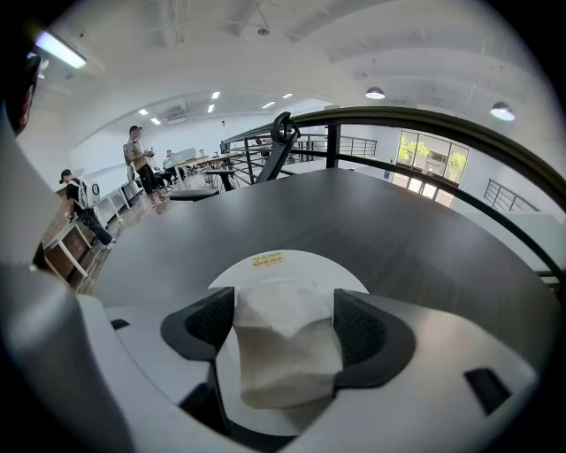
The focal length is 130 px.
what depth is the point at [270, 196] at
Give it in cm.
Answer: 32.5 centimeters
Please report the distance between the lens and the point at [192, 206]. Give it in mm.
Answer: 322 millimeters
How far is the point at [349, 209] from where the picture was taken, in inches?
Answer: 10.1 inches
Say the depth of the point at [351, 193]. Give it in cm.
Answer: 32.4 centimeters
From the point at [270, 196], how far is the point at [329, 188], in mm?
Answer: 170 millimeters
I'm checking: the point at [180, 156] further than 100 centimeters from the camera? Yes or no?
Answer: yes
